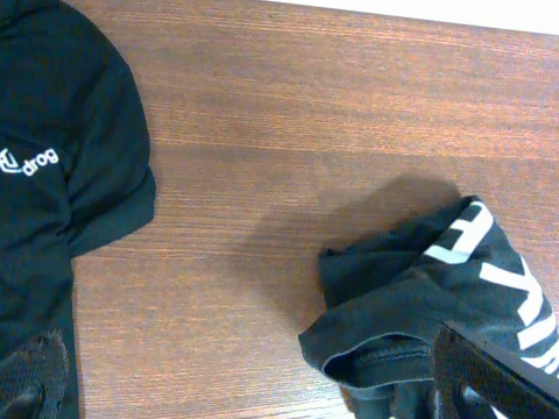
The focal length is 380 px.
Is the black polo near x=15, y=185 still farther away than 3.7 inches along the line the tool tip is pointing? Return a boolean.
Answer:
True
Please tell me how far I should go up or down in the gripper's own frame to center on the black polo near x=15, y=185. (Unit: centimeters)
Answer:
For the arm to point straight at the black polo near x=15, y=185, its up/down shift in the end effector's frame is 4.4 centimeters down.
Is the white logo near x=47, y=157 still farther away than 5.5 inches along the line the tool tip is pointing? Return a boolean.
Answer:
True
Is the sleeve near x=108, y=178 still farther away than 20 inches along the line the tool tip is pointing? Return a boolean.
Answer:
False
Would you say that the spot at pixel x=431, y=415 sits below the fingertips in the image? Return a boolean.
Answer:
True.
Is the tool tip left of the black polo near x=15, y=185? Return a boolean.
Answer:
False
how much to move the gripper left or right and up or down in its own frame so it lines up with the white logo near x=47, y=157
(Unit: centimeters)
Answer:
To center the white logo near x=47, y=157 on the tool axis, the gripper moves 16.7 centimeters left and 2.5 centimeters down.
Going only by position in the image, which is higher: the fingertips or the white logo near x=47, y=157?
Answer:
The white logo near x=47, y=157 is higher in the image.
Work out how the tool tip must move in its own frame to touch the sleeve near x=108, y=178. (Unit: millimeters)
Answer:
In the end effector's own frame, reaching the sleeve near x=108, y=178 takes a move of 120 millimeters left, 45 millimeters down and 228 millimeters forward.
